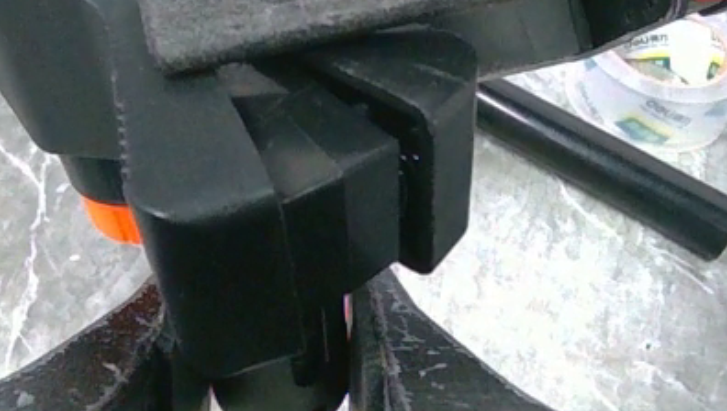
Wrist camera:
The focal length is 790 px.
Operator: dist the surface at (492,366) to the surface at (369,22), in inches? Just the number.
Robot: 14.1
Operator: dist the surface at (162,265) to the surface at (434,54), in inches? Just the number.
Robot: 1.5
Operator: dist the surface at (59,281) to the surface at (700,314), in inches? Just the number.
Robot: 13.7
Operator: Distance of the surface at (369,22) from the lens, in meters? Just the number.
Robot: 0.077
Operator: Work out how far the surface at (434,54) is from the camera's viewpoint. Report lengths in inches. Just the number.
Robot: 3.4
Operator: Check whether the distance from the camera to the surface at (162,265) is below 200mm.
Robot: yep
